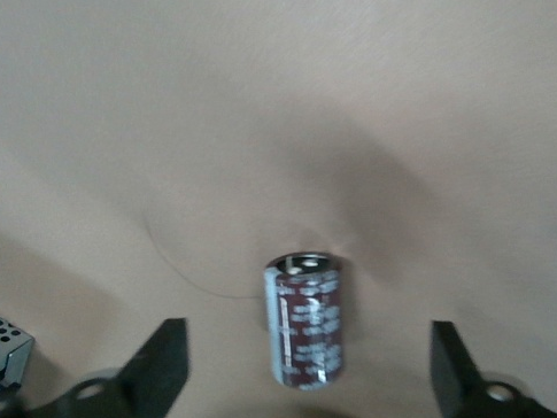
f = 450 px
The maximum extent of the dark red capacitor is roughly 52 mm.
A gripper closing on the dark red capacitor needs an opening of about 28 mm.
